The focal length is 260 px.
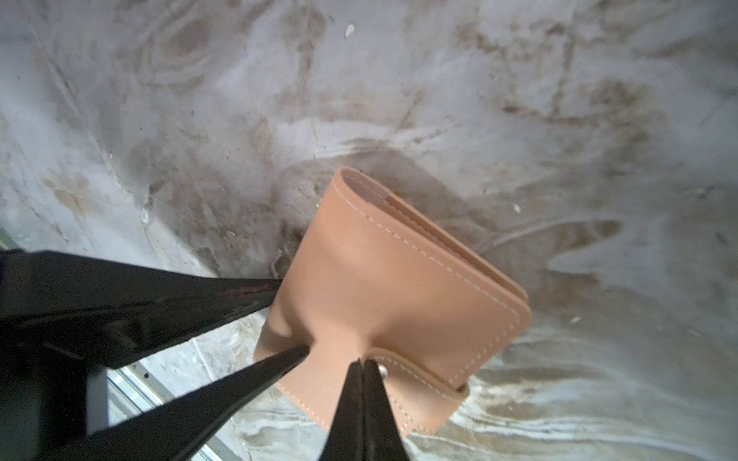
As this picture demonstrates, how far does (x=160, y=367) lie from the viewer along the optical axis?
201 mm

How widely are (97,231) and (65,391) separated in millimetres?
131

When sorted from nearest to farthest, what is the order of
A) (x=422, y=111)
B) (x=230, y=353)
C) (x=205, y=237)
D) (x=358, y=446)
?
1. (x=358, y=446)
2. (x=422, y=111)
3. (x=205, y=237)
4. (x=230, y=353)

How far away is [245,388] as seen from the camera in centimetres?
8.2

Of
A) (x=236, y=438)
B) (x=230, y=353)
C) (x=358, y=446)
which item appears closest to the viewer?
(x=358, y=446)

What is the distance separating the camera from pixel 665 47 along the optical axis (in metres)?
0.061

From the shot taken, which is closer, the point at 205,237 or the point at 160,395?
the point at 205,237

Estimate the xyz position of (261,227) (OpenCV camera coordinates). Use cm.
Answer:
(-4.8, -0.1, 12.2)

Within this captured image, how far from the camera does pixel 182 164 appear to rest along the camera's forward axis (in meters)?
0.129

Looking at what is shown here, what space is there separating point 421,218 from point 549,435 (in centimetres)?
9.5

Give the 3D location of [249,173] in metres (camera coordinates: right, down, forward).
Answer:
(-0.051, -0.023, 0.116)

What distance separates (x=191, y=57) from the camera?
0.359 feet

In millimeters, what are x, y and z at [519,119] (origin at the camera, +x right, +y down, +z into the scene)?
(45, -30, 75)

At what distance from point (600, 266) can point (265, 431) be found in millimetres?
204

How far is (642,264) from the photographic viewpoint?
0.246 feet

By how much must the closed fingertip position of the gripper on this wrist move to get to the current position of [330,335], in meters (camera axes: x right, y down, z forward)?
(-0.014, -0.011, 0.006)

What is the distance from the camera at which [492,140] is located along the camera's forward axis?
0.079 meters

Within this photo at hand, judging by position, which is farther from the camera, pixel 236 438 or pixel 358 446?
pixel 236 438

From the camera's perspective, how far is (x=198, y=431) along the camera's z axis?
0.070 meters

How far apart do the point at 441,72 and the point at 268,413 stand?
196mm

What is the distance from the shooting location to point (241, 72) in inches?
4.06

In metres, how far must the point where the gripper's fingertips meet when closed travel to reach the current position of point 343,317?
0.021

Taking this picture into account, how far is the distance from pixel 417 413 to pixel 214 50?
0.504 feet

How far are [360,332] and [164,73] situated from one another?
5.39 inches

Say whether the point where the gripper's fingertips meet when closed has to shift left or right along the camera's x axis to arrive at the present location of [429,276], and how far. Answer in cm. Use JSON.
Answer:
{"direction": "right", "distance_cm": 2.0}

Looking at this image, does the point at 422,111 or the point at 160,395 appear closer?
the point at 422,111

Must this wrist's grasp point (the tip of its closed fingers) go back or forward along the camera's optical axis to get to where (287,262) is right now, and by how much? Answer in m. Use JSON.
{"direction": "forward", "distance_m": 0.028}
